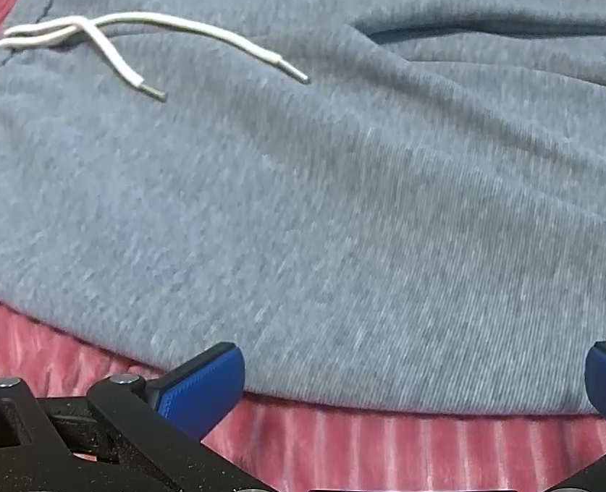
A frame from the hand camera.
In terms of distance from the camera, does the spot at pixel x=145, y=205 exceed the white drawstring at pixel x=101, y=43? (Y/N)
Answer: N
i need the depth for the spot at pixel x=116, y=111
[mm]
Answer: ~295 millimeters
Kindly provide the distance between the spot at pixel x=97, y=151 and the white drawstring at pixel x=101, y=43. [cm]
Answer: ~9.5 centimeters
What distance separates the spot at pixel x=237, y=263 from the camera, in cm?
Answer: ~23.1 centimeters
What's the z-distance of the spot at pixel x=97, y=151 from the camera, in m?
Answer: ~0.274 meters
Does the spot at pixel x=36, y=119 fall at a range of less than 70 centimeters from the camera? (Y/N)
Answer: Y
